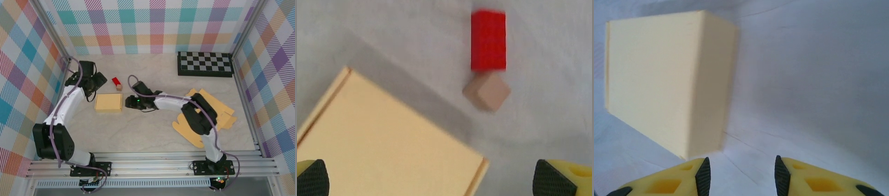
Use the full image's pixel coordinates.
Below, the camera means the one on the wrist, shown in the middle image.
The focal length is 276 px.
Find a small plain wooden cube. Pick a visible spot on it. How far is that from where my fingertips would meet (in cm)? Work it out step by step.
Where the fingertips would meet: pixel (430, 174), depth ≈ 9.3 cm
Small plain wooden cube: pixel (486, 92), depth ≈ 26.5 cm
Ahead = object depth - fingertip depth = 26.5 - 9.3 = 17.2 cm
Right of the fingertips ≈ 5.6 cm
Down from the fingertips ≈ -1.4 cm
Straight-line distance = √(ahead² + right² + down²) = √(17.2² + 5.6² + (-1.4)²) = 18.1 cm
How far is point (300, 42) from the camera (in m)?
0.238
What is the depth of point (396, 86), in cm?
26.6
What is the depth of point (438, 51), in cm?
28.4
